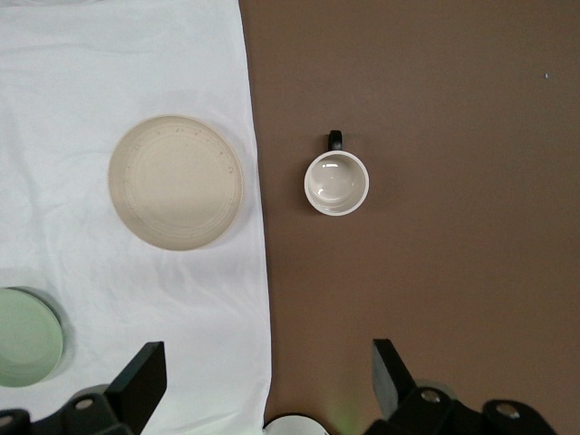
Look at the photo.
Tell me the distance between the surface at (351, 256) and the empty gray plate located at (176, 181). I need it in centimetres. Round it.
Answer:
~33 cm
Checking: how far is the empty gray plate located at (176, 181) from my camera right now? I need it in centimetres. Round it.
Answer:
~60 cm
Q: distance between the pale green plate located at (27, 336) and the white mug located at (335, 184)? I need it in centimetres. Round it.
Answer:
~65 cm
